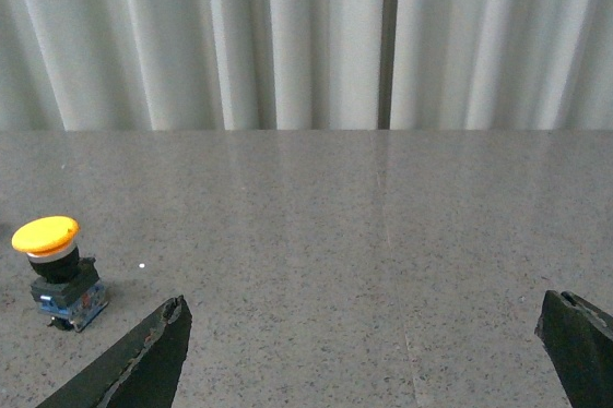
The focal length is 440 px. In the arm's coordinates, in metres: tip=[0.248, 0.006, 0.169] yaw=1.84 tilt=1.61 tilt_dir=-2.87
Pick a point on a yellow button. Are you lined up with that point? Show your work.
Yellow button: pixel (46, 235)
Going straight down, the gripper lands: below the image
Error right in the image: about -0.193 m
Error up in the image: about 0.169 m
Image right, in the arm's axes = (cos(yaw), sin(yaw)) = (cos(1.84), sin(1.84)) = (-0.266, 0.964)
Image up, in the arm's axes = (-sin(yaw), cos(yaw)) = (-0.964, -0.266)
Move = error right * image right + error up * image up = -0.193 * (-0.266, 0.964) + 0.169 * (-0.964, -0.266) = (-0.112, -0.231) m
Target = tip + move = (0.248, 0.006) + (-0.112, -0.231) = (0.136, -0.225) m
Length of the move = sqrt((-0.112)^2 + (-0.231)^2) = 0.257 m
Lined up (within 0.02 m)? 0.257 >= 0.02, so no
